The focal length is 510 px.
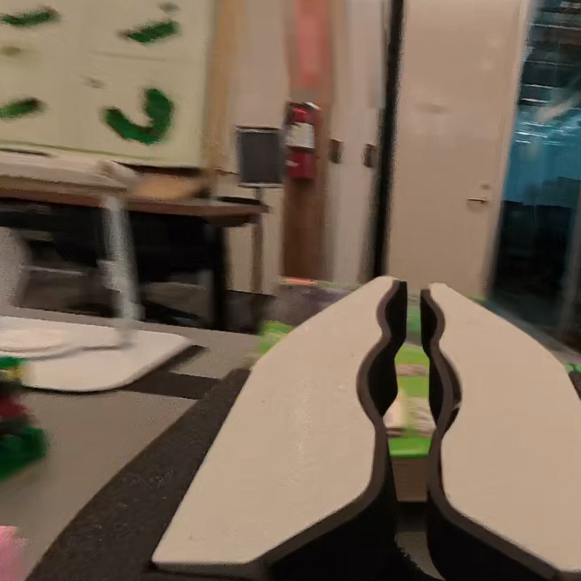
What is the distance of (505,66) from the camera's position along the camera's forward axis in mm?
3408

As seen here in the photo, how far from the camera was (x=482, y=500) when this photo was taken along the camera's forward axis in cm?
6.5

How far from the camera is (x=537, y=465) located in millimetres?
68

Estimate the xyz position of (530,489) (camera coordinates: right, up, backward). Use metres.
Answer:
(0.034, -0.028, -0.065)

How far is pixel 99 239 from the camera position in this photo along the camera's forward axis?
1876 millimetres

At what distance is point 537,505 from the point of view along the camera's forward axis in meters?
0.062

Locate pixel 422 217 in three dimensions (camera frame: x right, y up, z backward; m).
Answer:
(1.023, 0.536, -3.750)

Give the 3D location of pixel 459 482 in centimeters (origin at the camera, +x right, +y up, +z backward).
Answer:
(2.4, -2.8, -6.8)

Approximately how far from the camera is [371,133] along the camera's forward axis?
12.101 ft

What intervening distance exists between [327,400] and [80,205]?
77.85 inches

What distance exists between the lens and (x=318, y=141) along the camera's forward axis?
2505 mm

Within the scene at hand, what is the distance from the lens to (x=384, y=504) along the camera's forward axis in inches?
2.84

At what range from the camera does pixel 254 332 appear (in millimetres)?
3098
